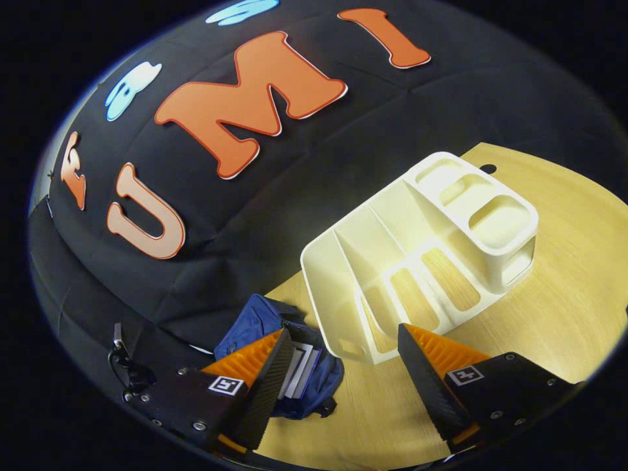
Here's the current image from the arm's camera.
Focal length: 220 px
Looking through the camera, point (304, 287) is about 61 centimeters away.
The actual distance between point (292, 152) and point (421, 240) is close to 36 centimeters.
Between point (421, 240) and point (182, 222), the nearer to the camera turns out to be point (421, 240).
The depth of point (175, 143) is 36 centimeters.
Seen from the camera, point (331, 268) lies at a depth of 43 centimeters.
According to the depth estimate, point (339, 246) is 41 centimeters from the camera.
